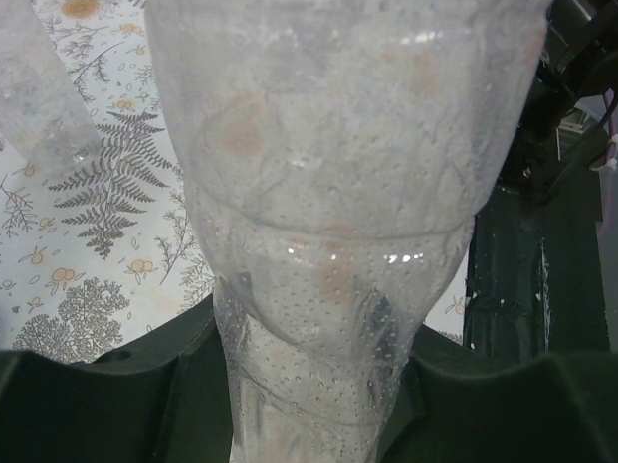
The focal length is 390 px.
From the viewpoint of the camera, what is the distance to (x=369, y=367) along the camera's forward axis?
0.247 ft

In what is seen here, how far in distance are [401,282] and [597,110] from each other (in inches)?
20.83

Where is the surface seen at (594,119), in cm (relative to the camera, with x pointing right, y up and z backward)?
(32.9, 12.9, -45.0)

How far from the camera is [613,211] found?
1.294ft

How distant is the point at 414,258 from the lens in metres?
0.07

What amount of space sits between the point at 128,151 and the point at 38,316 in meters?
0.16

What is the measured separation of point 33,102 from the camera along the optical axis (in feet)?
0.97

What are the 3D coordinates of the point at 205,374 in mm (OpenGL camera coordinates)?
(-24, -32, -88)

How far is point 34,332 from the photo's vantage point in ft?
0.92

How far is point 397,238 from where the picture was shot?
65 mm

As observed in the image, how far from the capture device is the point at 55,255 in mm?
309

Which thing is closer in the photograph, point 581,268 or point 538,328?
point 538,328

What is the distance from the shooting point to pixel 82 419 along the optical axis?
0.05 m

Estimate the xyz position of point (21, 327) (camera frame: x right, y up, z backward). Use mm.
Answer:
(-213, -71, -281)

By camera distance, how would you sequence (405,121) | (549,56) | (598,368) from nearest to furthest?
(598,368) < (405,121) < (549,56)

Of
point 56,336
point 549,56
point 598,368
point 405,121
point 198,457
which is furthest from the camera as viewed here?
point 549,56

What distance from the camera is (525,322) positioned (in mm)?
329

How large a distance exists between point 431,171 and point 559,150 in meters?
0.44

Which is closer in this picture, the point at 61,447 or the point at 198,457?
the point at 61,447

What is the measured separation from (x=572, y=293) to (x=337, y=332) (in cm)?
36.0

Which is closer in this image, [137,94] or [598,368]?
[598,368]

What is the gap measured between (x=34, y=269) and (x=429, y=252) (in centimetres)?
33.4
